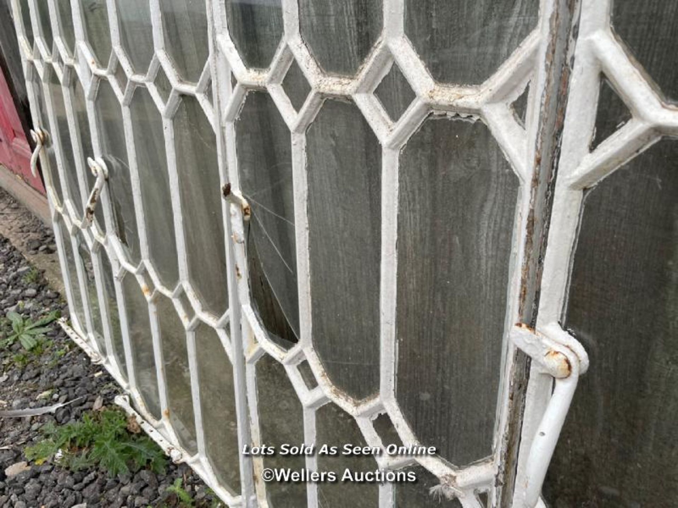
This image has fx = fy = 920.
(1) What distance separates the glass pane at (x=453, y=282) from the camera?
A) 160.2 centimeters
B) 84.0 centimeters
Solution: B)
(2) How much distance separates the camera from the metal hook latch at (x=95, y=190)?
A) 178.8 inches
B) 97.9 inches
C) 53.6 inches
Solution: C)
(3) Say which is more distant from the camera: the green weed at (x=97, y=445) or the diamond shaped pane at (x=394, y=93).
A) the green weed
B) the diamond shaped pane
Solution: A)
